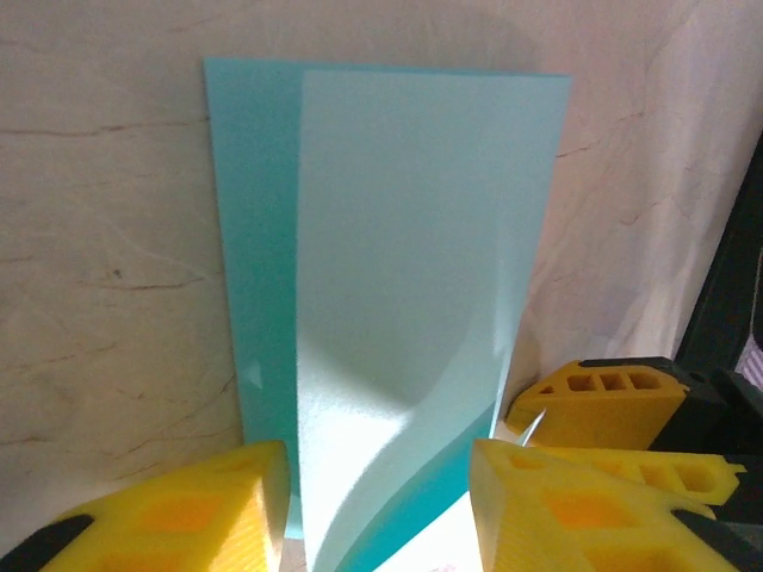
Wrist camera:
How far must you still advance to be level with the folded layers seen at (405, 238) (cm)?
Something like 2.2 centimetres.
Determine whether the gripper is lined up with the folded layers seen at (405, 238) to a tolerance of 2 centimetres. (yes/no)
no
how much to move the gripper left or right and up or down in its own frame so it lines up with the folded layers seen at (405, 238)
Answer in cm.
The gripper should go 0.6 centimetres right and 3.9 centimetres up.
